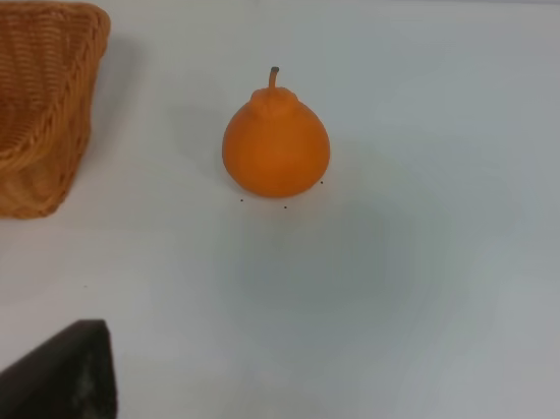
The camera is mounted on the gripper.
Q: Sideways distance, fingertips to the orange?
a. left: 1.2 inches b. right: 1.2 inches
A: a. left: 1.2 inches
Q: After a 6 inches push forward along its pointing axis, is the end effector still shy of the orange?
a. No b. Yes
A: b. Yes
